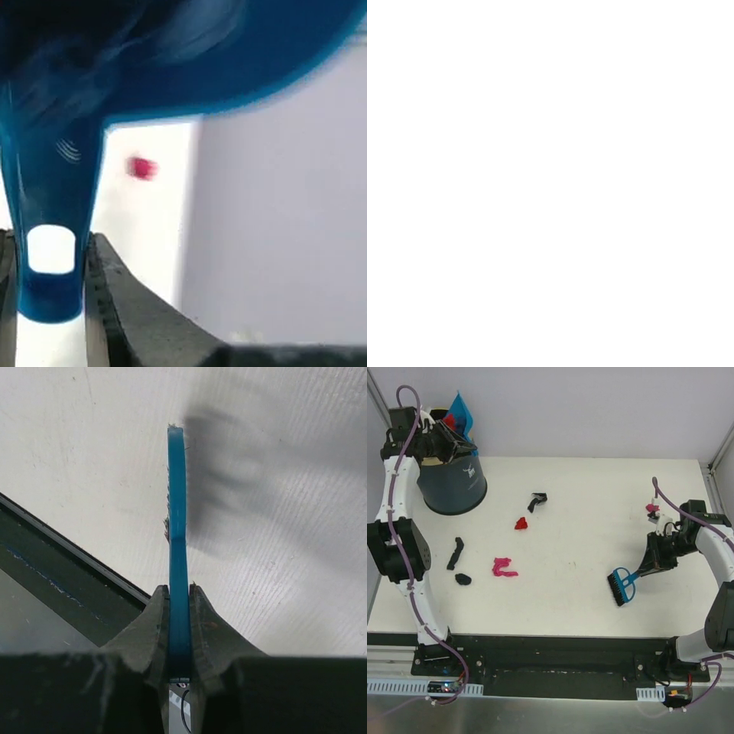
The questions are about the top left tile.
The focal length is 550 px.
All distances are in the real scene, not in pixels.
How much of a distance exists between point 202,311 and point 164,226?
0.190 metres

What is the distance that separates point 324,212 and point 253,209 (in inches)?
4.72

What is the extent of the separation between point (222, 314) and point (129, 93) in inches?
36.85

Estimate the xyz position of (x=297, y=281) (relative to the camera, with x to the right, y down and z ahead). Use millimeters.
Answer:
(188, 168, 1017)

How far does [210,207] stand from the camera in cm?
105.4

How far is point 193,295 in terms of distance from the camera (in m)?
1.014

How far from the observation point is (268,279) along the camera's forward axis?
101.9 cm

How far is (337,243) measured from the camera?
1.035 metres

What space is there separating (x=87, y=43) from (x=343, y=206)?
996 millimetres

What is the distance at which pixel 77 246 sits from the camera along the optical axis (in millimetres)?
121

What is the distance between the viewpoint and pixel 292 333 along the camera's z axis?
0.994m

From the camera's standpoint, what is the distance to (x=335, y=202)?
1.054 meters

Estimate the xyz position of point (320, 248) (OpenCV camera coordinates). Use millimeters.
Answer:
(228, 112, 1032)

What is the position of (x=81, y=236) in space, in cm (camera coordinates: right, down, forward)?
(-2.3, 1.2, 12.2)

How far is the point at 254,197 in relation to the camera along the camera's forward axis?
105.9cm

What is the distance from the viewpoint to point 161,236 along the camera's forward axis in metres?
0.913

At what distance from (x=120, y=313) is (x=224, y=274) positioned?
94.8 cm

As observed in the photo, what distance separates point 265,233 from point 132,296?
0.958 metres
